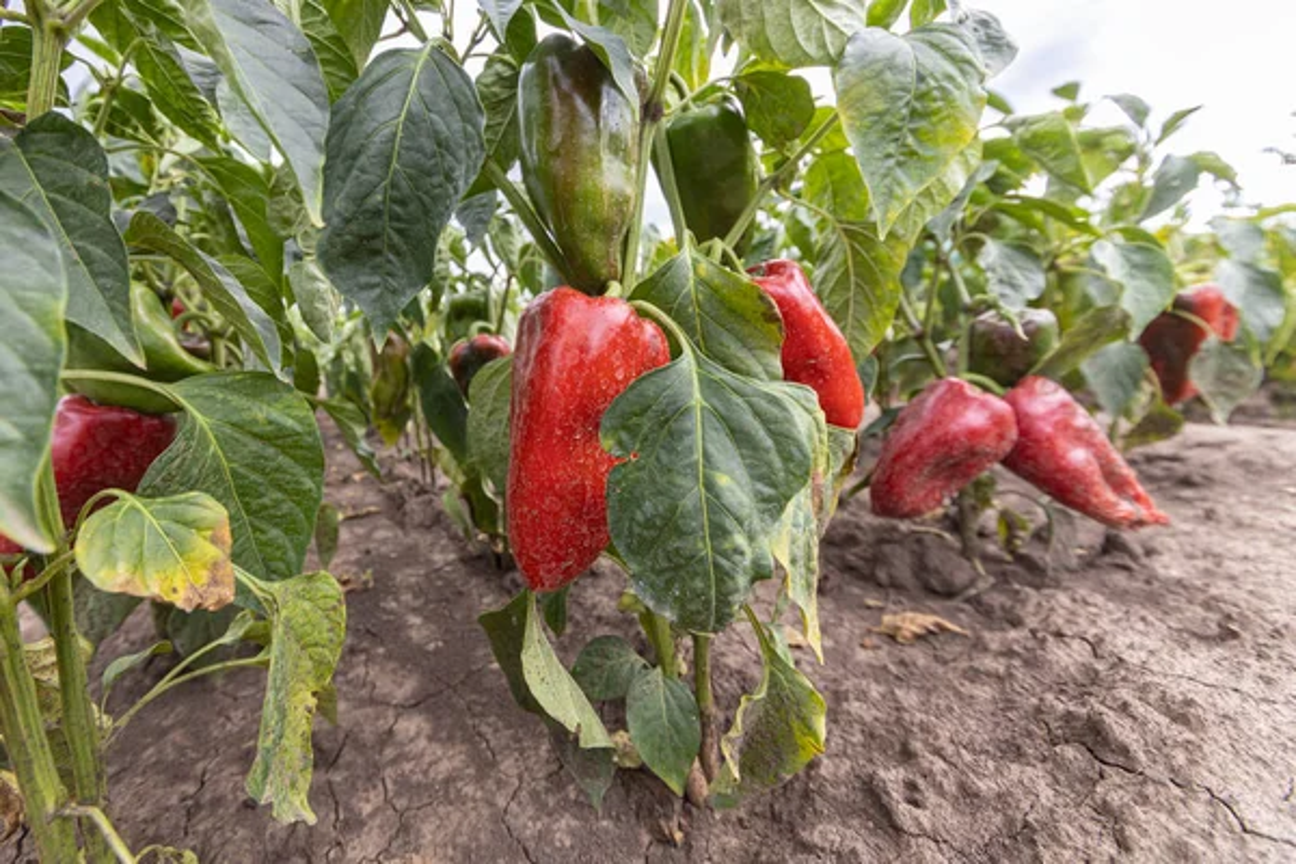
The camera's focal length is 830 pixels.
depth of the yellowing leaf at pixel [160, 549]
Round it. The camera is 30 centimeters from the yellowing leaf at pixel [160, 549].
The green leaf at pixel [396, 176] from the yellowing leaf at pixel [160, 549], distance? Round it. Estimated: 17 centimeters.
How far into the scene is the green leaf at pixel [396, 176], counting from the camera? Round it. Close to 35 centimeters.
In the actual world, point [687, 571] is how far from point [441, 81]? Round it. Best guess: 24 centimeters.
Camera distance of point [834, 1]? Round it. It's about 38 centimeters away.
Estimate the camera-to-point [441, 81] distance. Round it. About 36 centimeters from the camera.
